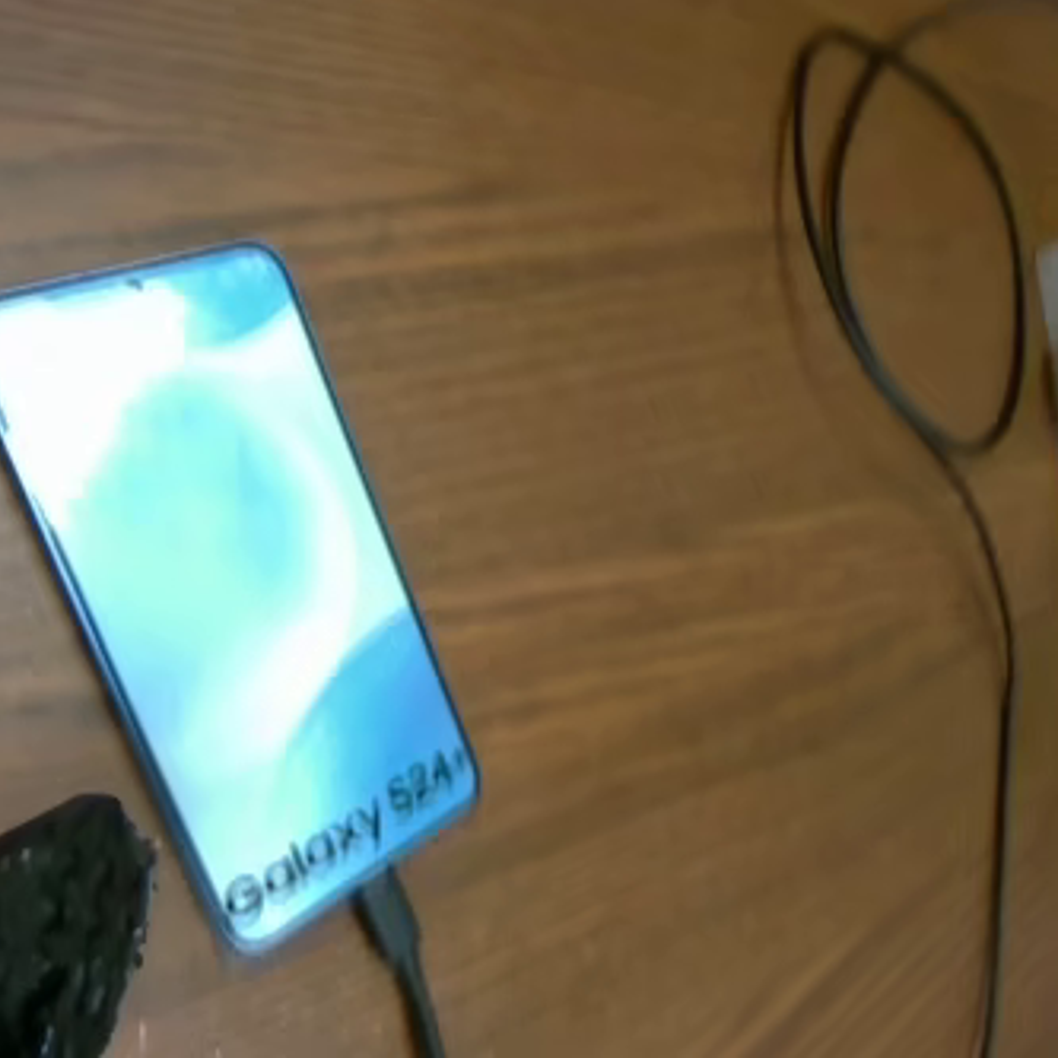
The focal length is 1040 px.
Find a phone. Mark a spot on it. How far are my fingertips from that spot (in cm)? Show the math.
Where the fingertips would meet: at (633, 853), depth: about 9.5 cm
Phone: at (144, 363), depth: about 23.4 cm
Forward = object depth - fingertip depth = 23.4 - 9.5 = 13.9 cm
Right of the fingertips: about -11.3 cm
Down from the fingertips: about -6.2 cm
Distance = sqrt(forward^2 + right^2 + down^2) = sqrt(13.9^2 + (-11.3)^2 + (-6.2)^2) = 19.0 cm
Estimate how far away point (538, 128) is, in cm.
33.3
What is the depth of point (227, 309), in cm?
24.8
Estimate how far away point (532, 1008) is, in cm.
29.8
